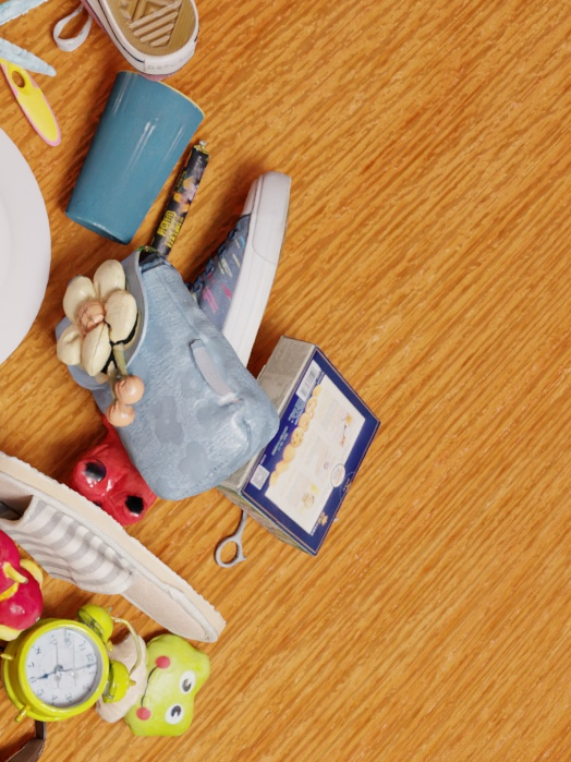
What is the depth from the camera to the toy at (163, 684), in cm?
87.4
